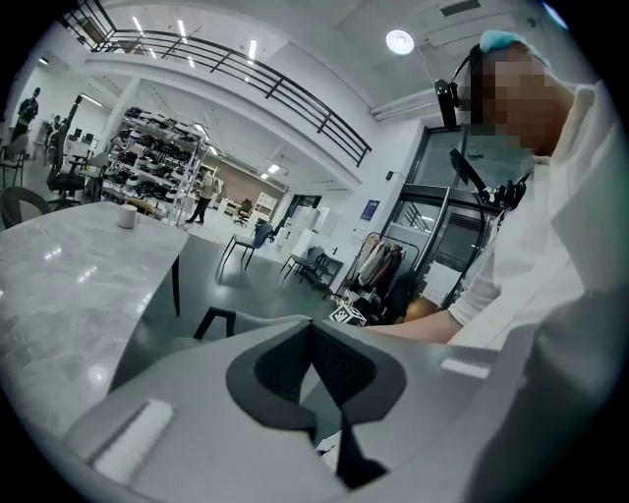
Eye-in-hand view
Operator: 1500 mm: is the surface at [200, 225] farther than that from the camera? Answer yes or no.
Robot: Yes
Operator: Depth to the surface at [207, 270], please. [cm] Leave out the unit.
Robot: 169.8
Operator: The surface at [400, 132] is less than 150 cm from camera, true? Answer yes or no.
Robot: No
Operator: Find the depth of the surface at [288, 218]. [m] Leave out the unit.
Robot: 4.960
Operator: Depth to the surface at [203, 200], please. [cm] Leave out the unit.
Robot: 324.5
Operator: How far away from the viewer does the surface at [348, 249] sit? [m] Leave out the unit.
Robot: 3.002
